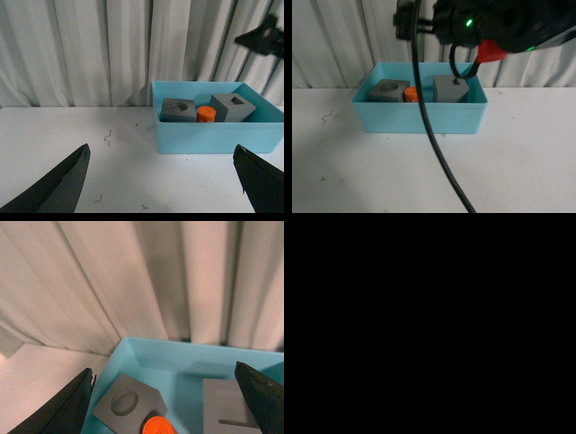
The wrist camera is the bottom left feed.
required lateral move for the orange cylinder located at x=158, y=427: right
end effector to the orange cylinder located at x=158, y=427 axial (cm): 7.6
